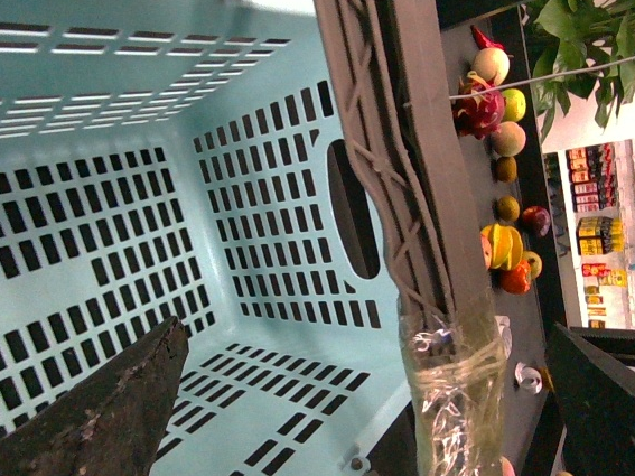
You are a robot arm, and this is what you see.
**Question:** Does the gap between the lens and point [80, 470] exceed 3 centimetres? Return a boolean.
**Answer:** True

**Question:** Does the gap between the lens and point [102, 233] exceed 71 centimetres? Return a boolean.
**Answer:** False

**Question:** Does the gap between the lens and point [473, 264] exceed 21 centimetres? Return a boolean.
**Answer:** False

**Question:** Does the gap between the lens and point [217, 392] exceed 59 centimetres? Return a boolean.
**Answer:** False

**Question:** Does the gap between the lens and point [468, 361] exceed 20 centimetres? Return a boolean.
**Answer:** False

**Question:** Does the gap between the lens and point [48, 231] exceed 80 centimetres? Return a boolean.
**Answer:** False

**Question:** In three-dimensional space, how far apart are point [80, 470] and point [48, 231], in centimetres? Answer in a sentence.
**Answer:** That's roughly 30.5 centimetres.

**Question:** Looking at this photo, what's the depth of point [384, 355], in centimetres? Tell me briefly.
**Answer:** Maybe 34.7 centimetres.

